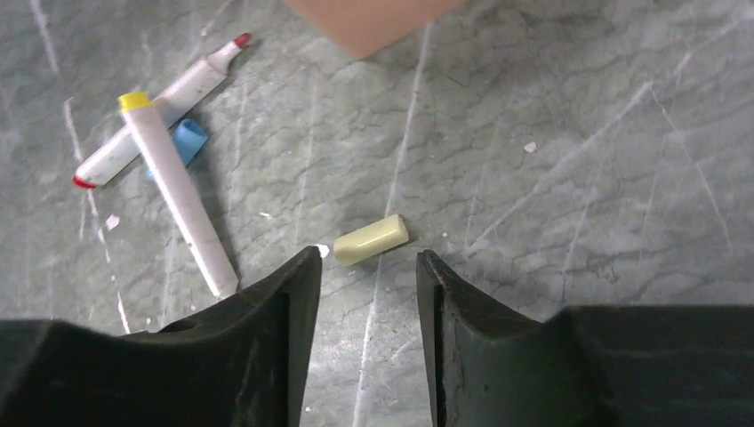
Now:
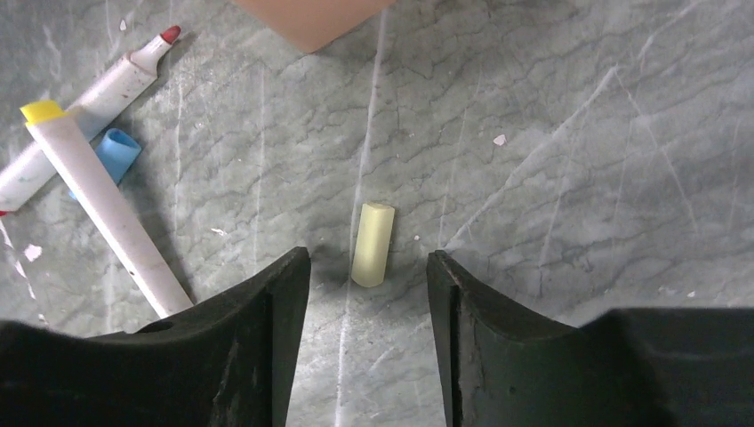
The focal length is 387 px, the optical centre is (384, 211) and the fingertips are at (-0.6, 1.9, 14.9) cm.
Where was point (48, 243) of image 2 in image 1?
[125, 215]
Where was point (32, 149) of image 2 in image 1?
[122, 132]
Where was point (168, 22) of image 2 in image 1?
[240, 30]
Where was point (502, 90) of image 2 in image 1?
[535, 100]
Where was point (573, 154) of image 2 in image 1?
[603, 165]
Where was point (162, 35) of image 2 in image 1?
[234, 40]
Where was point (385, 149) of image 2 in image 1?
[421, 149]
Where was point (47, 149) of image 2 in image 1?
[134, 133]
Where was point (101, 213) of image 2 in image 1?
[171, 192]
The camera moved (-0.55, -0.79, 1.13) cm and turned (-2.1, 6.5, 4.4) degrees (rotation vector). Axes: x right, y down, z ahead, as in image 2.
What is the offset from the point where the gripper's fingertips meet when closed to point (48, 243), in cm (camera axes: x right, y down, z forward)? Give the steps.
In image 1: (125, 215)
Lens distortion: small
Corrected for the turn = (125, 215) rotated by (2.1, -6.5, -4.4) degrees = (57, 224)
Parallax in y = 224 − 243 = -19 px
Pixels from centre = 224 − 211 = 13 px
Depth = (focal length × move down − pixels from centre × move ahead) ÷ parallax = (387 × (-0.79) − 13 × 1.13) ÷ (-19) = (-305.73 − 14.69) ÷ (-19) = -320.42 ÷ (-19) = 16.9 cm
Right of the camera ≈ -14.9 cm
Down from the camera ≈ 1.4 cm
Offset = (right, down, depth) − fingertips = (-14.9, 1.4, 16.9) − (-0.6, 1.9, 14.9) = (-14.3, -0.5, 2.0) cm
Between the fingers? no
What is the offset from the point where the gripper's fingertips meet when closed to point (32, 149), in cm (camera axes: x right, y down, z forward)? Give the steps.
In image 1: (122, 132)
Lens distortion: small
Corrected for the turn = (122, 132) rotated by (2.1, -6.5, -4.4) degrees = (43, 133)
Parallax in y = 133 − 149 = -16 px
Pixels from centre = 133 − 211 = -78 px
Depth = (focal length × move down − pixels from centre × move ahead) ÷ parallax = (387 × (-0.79) − (-78) × 1.13) ÷ (-16) = (-305.73 − (-88.14)) ÷ (-16) = -217.59 ÷ (-16) = 13.6 cm
Right of the camera = (x − centre x) × depth ÷ focal length = (32 − 384) × 13.6 ÷ 387 = -12.4 cm
Down from the camera = (y − centre y) × depth ÷ focal length = (149 − 211) × 13.6 ÷ 387 = -2.2 cm
Offset = (right, down, depth) − fingertips = (-12.4, -2.2, 13.6) − (-0.6, 1.9, 14.9) = (-11.8, -4.1, -1.3) cm
Between the fingers? no
